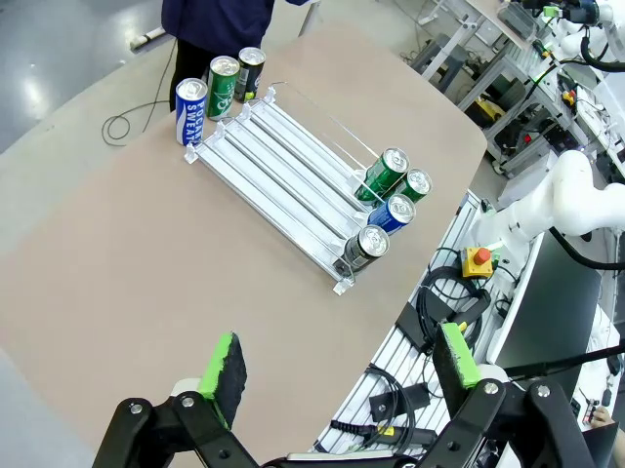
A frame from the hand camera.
Query: is the spot at (337, 354) more distant from the lens than the spot at (51, 135)
Result: No.
Query: What is the range offset of the spot at (433, 377) behind the spot at (285, 358)?
Result: 223mm.
Query: How far do you reckon the spot at (285, 358) is from the spot at (65, 424)?
Result: 383mm.
Query: If I'm looking through this camera, how far away is the spot at (409, 292)?
Result: 670mm.
Query: does the spot at (65, 424) sit closer to the lens than the spot at (377, 142) does
Result: Yes.
